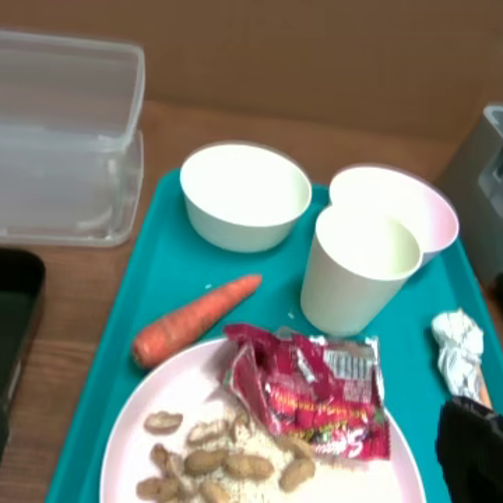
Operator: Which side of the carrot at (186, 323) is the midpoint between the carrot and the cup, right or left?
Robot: Right.
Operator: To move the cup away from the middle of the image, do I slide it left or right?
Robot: Right.
